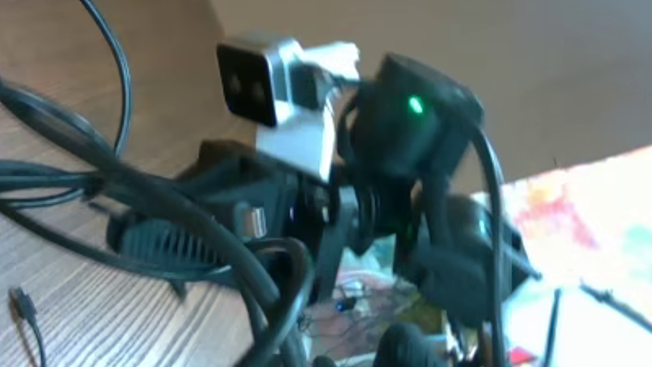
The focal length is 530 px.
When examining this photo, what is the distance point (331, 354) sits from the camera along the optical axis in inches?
104.96

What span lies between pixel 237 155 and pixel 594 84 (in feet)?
2.357

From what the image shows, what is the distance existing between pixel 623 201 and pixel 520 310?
2447 millimetres

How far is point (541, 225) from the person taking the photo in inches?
100.94

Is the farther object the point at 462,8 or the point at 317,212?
the point at 462,8

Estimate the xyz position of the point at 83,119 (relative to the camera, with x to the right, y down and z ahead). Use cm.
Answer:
(-22.0, -5.8, 47.2)

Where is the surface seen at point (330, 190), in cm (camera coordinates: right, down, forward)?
(0.2, 0.3, 26.6)

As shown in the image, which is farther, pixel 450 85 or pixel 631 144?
pixel 631 144

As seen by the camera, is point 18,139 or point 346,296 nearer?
point 18,139

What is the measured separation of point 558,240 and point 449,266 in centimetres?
249.2

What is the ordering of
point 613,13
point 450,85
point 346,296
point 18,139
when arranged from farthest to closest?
1. point 346,296
2. point 613,13
3. point 18,139
4. point 450,85

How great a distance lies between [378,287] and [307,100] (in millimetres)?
2594

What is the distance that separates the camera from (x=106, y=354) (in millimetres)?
424

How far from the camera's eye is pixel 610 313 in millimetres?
347

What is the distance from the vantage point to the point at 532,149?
2.821ft

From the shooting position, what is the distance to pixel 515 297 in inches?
13.30

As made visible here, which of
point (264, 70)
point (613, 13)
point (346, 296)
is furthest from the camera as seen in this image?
point (346, 296)

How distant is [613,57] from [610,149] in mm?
143

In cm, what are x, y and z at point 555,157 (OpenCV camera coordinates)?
(36.7, -4.2, 86.2)

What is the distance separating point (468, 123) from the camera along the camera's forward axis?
0.307 metres

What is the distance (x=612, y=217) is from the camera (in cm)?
249.2

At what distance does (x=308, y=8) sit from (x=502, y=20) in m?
0.289

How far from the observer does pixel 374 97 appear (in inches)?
12.17
